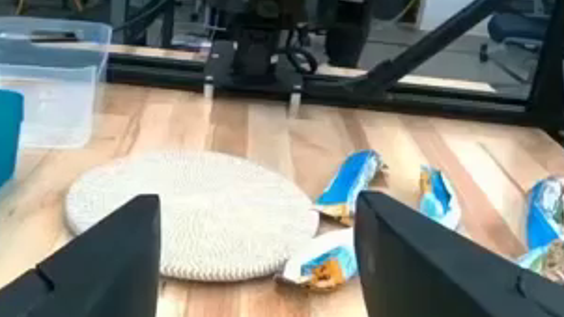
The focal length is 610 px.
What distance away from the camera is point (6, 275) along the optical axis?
0.376 metres

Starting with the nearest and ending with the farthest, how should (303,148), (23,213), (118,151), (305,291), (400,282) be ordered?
(400,282), (305,291), (23,213), (118,151), (303,148)

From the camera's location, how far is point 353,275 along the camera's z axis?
43.4 centimetres

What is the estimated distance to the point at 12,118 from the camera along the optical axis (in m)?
0.477

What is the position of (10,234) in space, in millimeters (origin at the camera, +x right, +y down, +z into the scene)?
(-195, 55, 417)

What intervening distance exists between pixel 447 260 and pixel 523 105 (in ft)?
2.593

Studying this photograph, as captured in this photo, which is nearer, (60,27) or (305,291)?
(305,291)

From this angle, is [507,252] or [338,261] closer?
[338,261]

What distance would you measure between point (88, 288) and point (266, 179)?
0.469 m

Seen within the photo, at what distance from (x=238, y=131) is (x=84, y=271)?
22.99 inches

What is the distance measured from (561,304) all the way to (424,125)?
692mm

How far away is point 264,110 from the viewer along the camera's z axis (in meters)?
0.723

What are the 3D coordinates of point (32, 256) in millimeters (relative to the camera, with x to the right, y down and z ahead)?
(-170, 67, 399)

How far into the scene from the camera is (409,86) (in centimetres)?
81.7

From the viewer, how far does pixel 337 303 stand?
406mm

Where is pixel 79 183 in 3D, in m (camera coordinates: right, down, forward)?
(-0.166, 0.021, 0.481)

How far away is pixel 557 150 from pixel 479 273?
71.4cm

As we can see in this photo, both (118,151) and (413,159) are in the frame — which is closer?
(118,151)

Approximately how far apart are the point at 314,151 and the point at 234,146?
0.082 metres

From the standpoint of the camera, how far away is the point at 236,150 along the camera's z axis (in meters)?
0.606

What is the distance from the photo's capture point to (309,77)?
802 millimetres

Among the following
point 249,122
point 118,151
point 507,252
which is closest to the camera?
point 507,252

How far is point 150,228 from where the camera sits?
91mm
